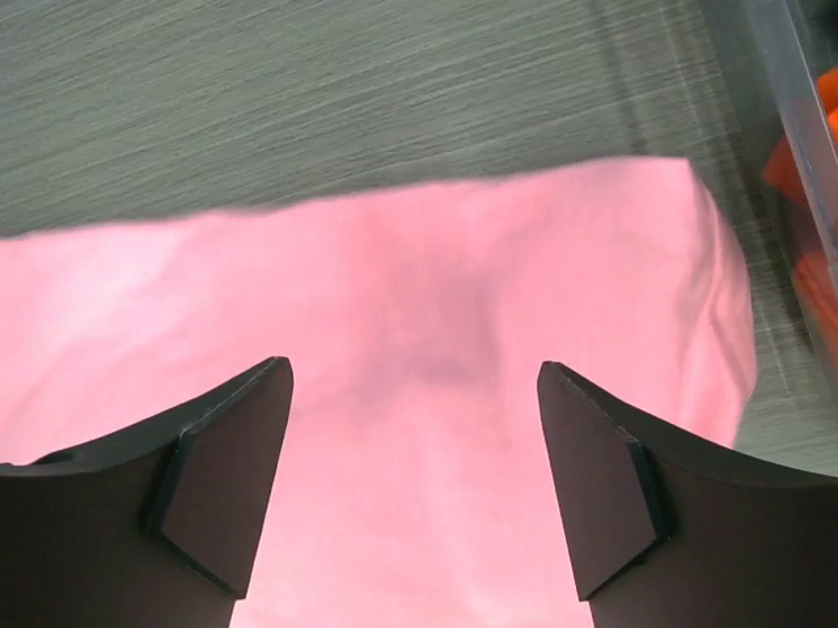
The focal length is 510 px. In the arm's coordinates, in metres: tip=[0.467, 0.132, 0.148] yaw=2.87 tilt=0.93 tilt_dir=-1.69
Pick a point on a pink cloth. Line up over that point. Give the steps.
Pink cloth: pixel (417, 306)
Where the gripper would land: (464, 357)
Error right in the image ≈ -0.025 m
Error up in the image ≈ 0.026 m
Image right, in the arm's axes = (cos(yaw), sin(yaw)) = (cos(2.87), sin(2.87)) = (-0.963, 0.268)
Image up, in the arm's axes = (-sin(yaw), cos(yaw)) = (-0.268, -0.963)
Move = error right · image right + error up · image up = -0.025 · (-0.963, 0.268) + 0.026 · (-0.268, -0.963) = (0.017, -0.032) m
Target = tip + move = (0.467, 0.132) + (0.017, -0.032) = (0.484, 0.100) m
Distance to move = √(0.017² + (-0.032)²) = 0.036 m
Already lined up (within 0.02 m)? 0.036 ≥ 0.02, so no
